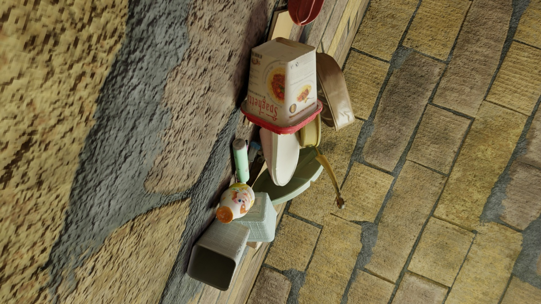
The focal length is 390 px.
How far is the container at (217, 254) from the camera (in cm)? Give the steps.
Edges: (232, 221), (206, 284)
True span: about 13.9 cm
Span in the image = sqrt((232 - 206)^2 + (284 - 221)^2) = 68 px
Distance = focal length * true span / span in the image = 390 * 13.9 / 68 = 79.7 cm
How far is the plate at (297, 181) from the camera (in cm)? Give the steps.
Edges: (253, 190), (316, 153)
True span: about 20.2 cm
Span in the image = sqrt((316 - 253)^2 + (190 - 153)^2) = 73 px
Distance = focal length * true span / span in the image = 390 * 20.2 / 73 = 107.9 cm
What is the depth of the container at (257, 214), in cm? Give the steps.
Edges: (255, 192), (255, 241)
True span: about 12.2 cm
Span in the image = 241 - 192 = 49 px
Distance = focal length * true span / span in the image = 390 * 12.2 / 49 = 97.1 cm
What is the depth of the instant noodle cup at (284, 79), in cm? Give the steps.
Edges: (279, 37), (279, 133)
True span: about 15.8 cm
Span in the image = 133 - 37 = 96 px
Distance = focal length * true span / span in the image = 390 * 15.8 / 96 = 64.2 cm
